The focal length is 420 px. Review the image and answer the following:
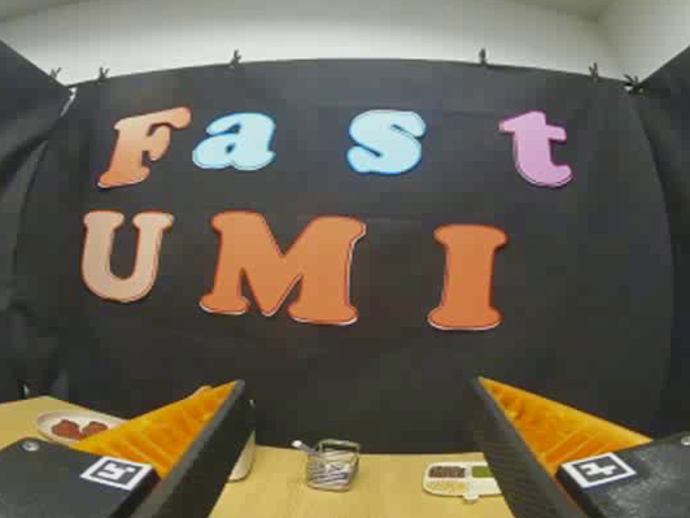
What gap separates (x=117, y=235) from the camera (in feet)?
3.301

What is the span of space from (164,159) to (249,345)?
1.990 ft

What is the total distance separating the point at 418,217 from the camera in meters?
0.970

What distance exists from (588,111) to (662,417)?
1.006m

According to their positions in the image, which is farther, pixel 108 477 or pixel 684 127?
pixel 684 127

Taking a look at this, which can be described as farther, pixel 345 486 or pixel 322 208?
pixel 322 208

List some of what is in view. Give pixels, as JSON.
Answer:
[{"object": "small clear glass cup", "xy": [332, 464]}]

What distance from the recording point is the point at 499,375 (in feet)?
2.932

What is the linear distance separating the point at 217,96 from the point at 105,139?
14.60 inches

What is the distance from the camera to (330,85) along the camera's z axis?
3.467ft

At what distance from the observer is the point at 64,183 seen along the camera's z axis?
3.415 ft

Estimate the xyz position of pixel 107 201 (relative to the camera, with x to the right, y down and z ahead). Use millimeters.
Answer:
(-654, -172, 1026)

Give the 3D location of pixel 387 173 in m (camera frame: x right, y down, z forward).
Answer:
(0.101, -0.235, 0.996)

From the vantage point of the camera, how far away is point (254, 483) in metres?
0.680

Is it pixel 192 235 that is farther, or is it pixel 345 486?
pixel 192 235

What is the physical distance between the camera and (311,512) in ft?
1.909

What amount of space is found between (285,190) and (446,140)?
1.393 ft

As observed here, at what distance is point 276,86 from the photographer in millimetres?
1066
